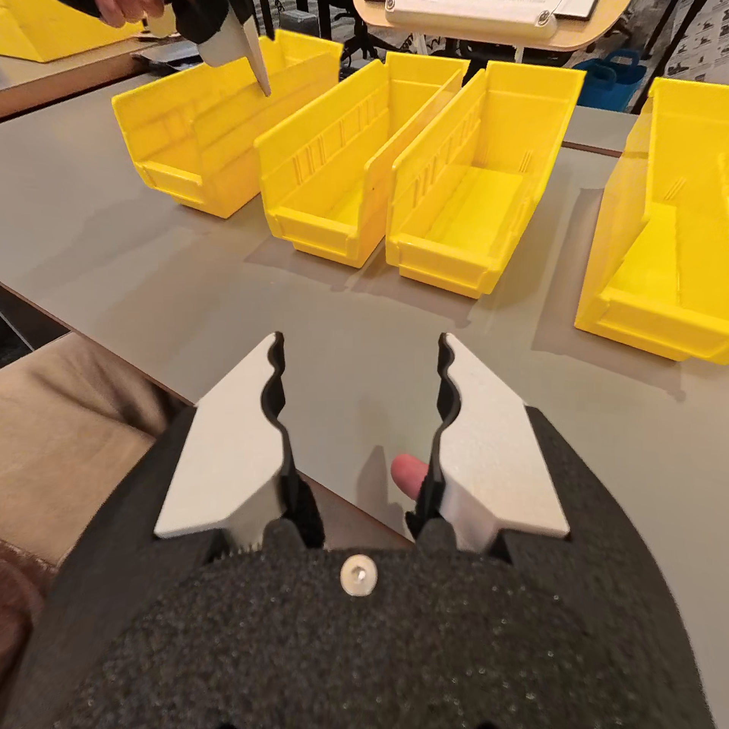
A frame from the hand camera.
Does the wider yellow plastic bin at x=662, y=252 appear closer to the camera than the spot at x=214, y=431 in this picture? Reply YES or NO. NO
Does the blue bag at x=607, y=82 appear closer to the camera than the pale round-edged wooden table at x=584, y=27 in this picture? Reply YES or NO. NO
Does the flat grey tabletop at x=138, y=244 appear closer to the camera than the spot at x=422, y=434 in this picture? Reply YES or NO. NO
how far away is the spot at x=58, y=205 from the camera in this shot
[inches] 15.3 inches
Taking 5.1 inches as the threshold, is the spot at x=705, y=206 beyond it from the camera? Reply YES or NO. YES
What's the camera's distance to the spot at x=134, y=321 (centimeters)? 28.0 centimeters
